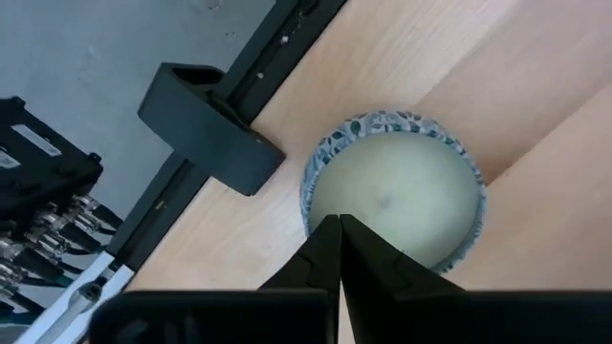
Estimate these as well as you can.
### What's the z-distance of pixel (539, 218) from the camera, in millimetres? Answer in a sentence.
Pixel (539, 218) lies at roughly 133 millimetres from the camera.

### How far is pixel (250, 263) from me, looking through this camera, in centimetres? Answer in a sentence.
The depth of pixel (250, 263) is 15.5 centimetres.

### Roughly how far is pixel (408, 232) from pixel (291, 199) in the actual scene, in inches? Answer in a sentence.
The Euclidean distance from pixel (408, 232) to pixel (291, 199) measures 2.2 inches.

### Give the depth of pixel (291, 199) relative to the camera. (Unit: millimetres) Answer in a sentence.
The camera sees pixel (291, 199) at a depth of 141 millimetres.

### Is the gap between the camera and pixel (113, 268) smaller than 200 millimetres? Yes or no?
yes

